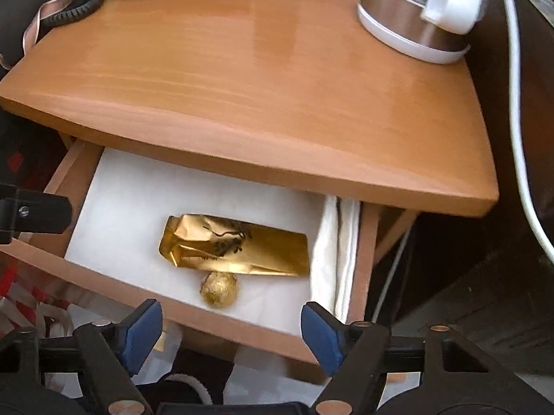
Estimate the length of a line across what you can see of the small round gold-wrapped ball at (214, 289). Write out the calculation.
Real size ≈ 3.5 cm
Edge pixels: (200, 288), (237, 292)
Apparent size = sqrt((237 - 200)^2 + (292 - 288)^2) = 37 px
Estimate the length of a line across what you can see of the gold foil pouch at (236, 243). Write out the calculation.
Real size ≈ 5.1 cm
Edge pixels: (232, 272), (240, 221)
Apparent size = sqrt((240 - 232)^2 + (272 - 221)^2) = 52 px
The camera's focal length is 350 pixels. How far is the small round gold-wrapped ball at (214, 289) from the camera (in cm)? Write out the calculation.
Distance from the camera = focal length * real size / apparent size = 350 * 3.5 / 37 = 33.1 cm
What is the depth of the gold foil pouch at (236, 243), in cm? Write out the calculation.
Distance from the camera = focal length * real size / apparent size = 350 * 5.1 / 52 = 34.3 cm
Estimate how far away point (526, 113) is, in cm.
19.2
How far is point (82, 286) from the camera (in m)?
0.232
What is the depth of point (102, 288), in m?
0.231
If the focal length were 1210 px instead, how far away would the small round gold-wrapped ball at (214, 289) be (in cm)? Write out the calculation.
Distance from the camera = focal length * real size / apparent size = 1210 * 3.5 / 37 = 114.5 cm
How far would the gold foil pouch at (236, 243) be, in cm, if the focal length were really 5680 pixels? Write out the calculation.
Distance from the camera = focal length * real size / apparent size = 5680 * 5.1 / 52 = 557.1 cm
